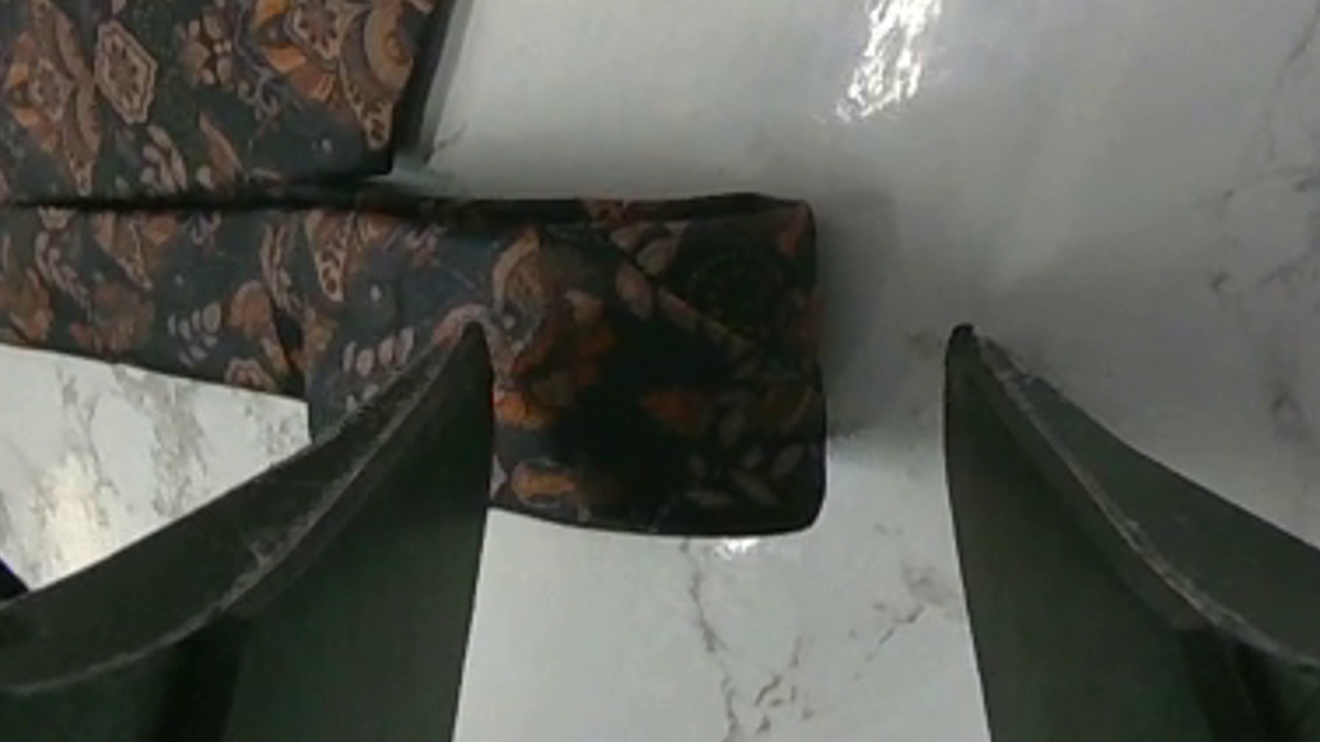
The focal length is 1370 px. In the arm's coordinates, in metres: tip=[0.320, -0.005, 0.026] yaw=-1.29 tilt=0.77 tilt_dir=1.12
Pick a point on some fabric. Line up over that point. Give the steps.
Fabric: pixel (78, 96)
Spot straight below the gripper: (718, 376)
Error right in the image ~ -0.147 m
Error up in the image ~ 0.001 m
Image right, in the arm's axes = (cos(yaw), sin(yaw)) = (cos(-1.29), sin(-1.29)) = (0.277, -0.961)
Image up, in the arm's axes = (-sin(yaw), cos(yaw)) = (0.961, 0.277)
Move = error right * image right + error up * image up = -0.147 * (0.277, -0.961) + 0.001 * (0.961, 0.277) = (-0.040, 0.142) m
Target = tip + move = (0.320, -0.005) + (-0.040, 0.142) = (0.280, 0.137) m
Length of the move = sqrt((-0.040)**2 + 0.142**2) = 0.148 m
Lined up before the move (within 0.02 m)? 0.148 >= 0.02, so no
